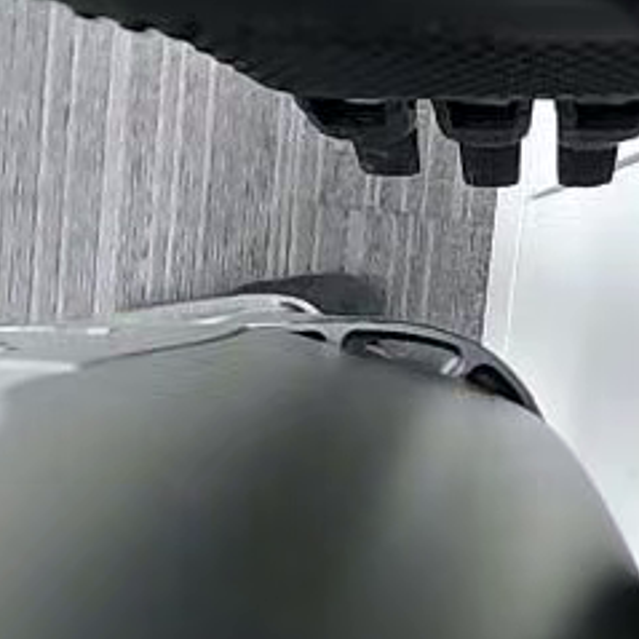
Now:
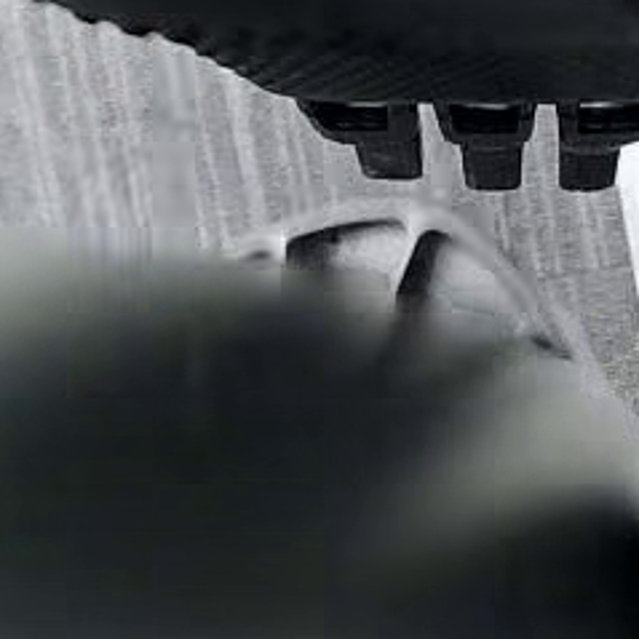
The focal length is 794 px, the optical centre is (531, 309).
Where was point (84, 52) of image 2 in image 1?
out of view
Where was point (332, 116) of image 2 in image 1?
on the gripper
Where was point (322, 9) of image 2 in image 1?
on the gripper
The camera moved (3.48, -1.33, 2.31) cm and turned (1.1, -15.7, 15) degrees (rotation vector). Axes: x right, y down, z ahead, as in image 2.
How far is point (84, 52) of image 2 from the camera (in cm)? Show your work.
Same point in image 1: out of view, so can't triangulate
Depth by eye ≈ 58.4 cm
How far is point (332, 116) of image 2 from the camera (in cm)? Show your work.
Same point in image 1: it moves with the camera, so can't triangulate
Depth by eye ≈ 12.7 cm
